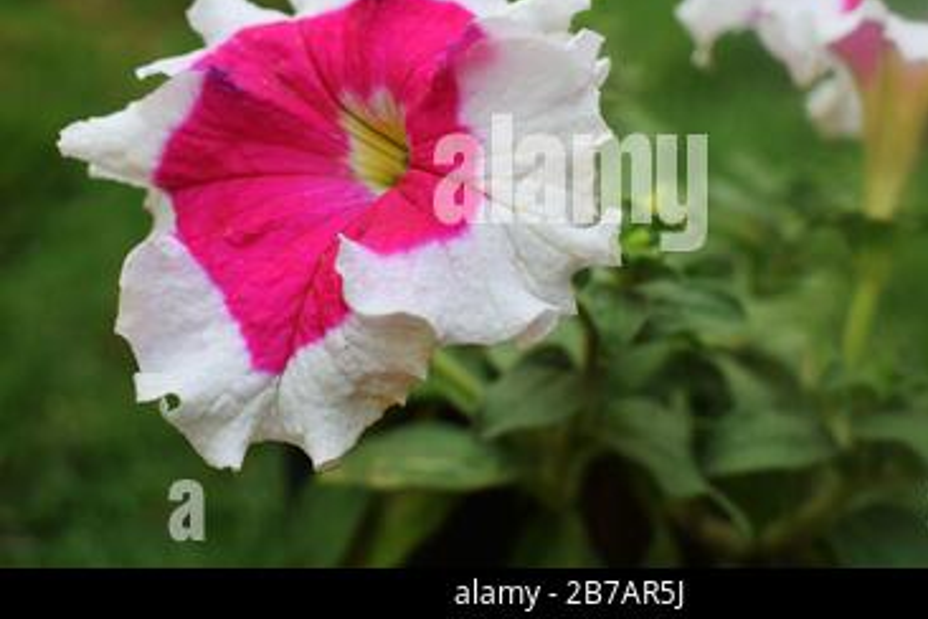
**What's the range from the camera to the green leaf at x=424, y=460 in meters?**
about 0.359 meters

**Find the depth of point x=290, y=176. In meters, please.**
about 0.316 meters

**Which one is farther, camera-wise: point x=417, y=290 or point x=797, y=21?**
point x=797, y=21

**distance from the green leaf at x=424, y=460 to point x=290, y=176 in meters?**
about 0.061 meters

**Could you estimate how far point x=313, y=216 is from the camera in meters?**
about 0.311 meters

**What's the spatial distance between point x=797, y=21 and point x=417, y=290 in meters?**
about 0.084 meters

